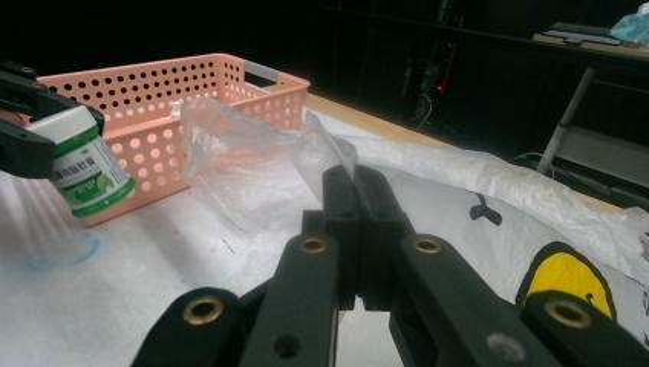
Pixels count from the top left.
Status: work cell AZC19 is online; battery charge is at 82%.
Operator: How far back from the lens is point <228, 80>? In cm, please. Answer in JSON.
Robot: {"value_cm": 53.0}
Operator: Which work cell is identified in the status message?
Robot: Work cell AZC19
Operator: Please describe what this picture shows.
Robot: Black gripper fingers pinch a translucent plastic bag above a white-covered table, while another gripper at the left holds a green-and-white container beside a pink perforated basket.
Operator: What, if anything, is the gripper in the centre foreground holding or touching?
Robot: A translucent plastic bag
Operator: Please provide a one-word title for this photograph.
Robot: Robotics
